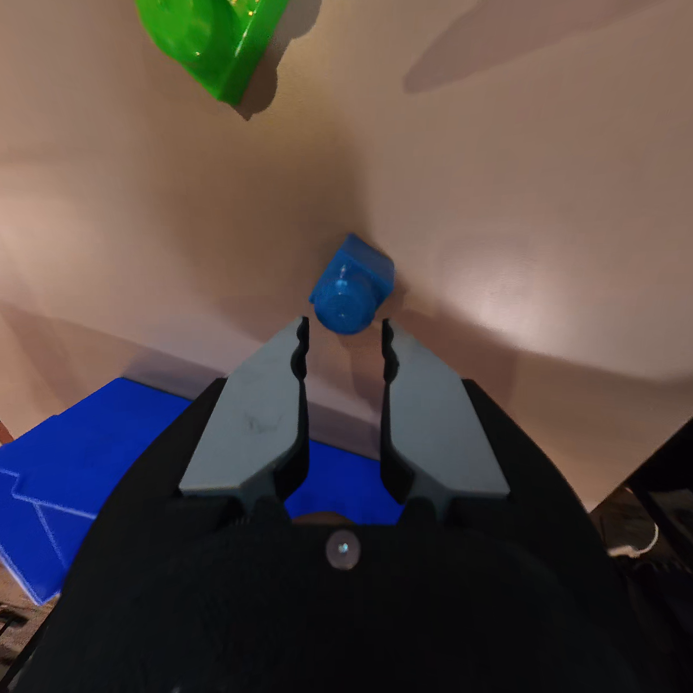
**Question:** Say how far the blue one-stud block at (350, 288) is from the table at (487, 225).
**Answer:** It's about 89 mm.

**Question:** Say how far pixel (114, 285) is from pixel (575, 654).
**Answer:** It's about 259 mm.

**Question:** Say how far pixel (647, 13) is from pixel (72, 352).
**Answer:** It's about 379 mm.

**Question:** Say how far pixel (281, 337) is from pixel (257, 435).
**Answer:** It's about 48 mm.

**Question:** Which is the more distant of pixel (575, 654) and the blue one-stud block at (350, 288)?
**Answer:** the blue one-stud block at (350, 288)

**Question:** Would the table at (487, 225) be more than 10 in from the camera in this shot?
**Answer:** no

